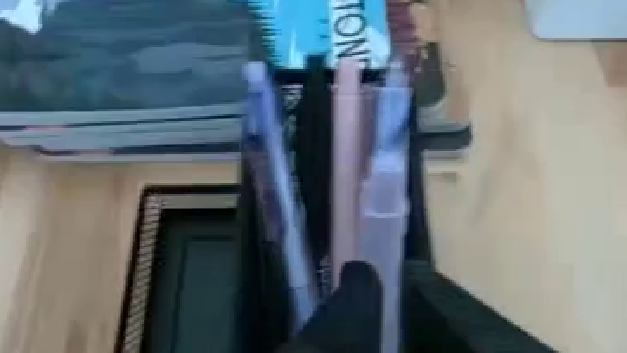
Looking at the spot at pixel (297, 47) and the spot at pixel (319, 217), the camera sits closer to the spot at pixel (319, 217).
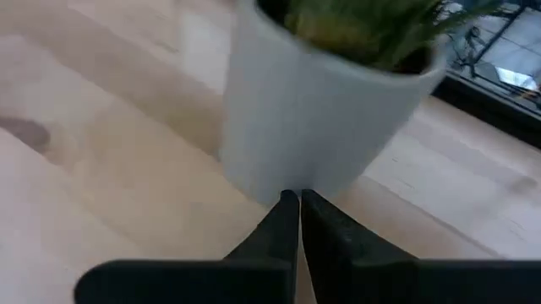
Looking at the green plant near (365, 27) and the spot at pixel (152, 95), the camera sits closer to the green plant near (365, 27).
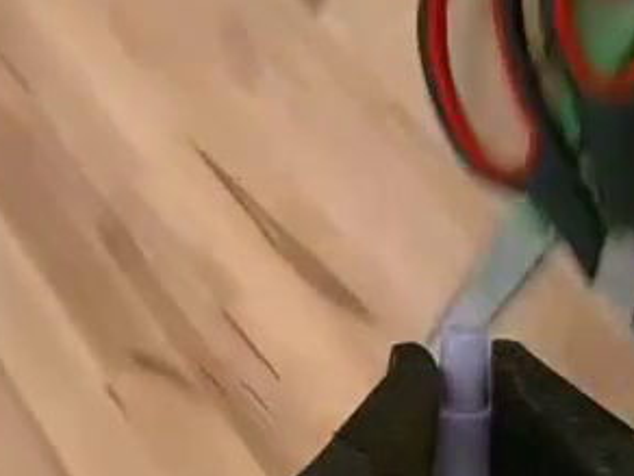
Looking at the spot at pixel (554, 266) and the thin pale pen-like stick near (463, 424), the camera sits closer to the thin pale pen-like stick near (463, 424).
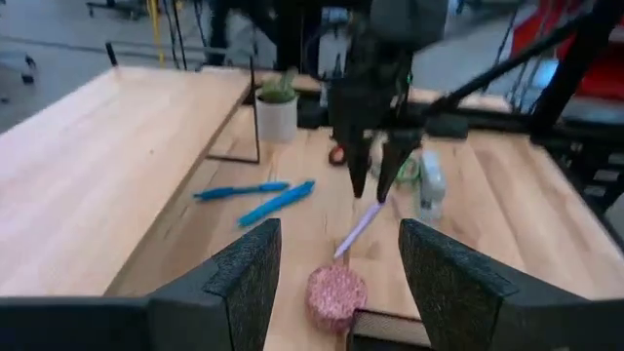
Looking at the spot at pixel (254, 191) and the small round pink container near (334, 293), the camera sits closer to the small round pink container near (334, 293).
